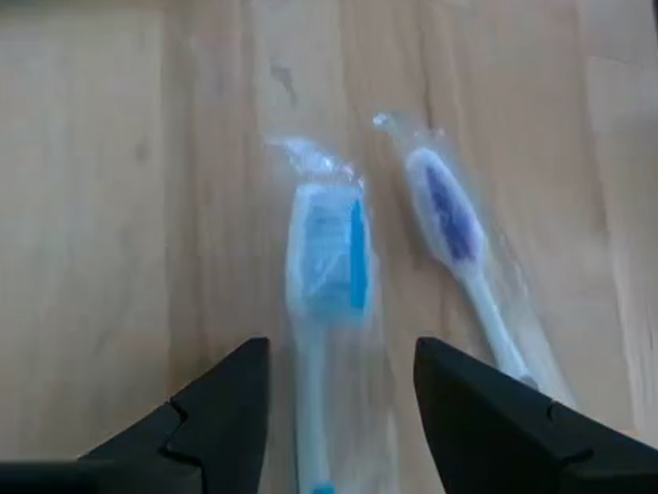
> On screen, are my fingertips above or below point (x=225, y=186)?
Below
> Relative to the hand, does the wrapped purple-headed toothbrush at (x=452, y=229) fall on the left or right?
right
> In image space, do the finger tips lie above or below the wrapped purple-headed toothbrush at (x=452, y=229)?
Below
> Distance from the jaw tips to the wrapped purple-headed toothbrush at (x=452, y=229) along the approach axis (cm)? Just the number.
2.8
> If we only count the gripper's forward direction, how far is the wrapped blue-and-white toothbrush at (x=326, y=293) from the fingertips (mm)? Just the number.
9
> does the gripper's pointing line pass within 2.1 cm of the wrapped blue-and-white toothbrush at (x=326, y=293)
Yes
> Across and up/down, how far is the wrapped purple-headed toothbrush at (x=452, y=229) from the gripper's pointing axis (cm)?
right 3.1 / up 2.0
